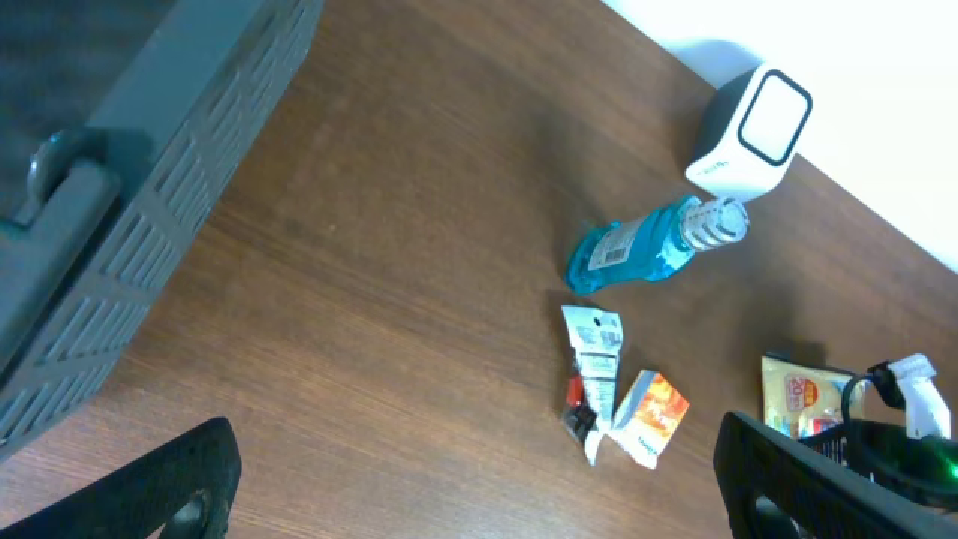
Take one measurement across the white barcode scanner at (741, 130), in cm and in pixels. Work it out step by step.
True size ~ 10.0 cm
Edge pixels: (704, 115), (793, 151)
Size in pixels = sqrt((793 - 704)**2 + (151 - 115)**2) = 96 px
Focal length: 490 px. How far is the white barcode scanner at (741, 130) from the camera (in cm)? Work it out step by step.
Depth = focal length * true size / size in pixels = 490 * 10.0 / 96 = 51.0 cm
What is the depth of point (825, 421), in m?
0.523
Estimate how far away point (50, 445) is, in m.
0.309
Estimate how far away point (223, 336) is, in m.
0.355
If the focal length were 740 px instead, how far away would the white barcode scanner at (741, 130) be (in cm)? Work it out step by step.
Depth = focal length * true size / size in pixels = 740 * 10.0 / 96 = 77.1 cm
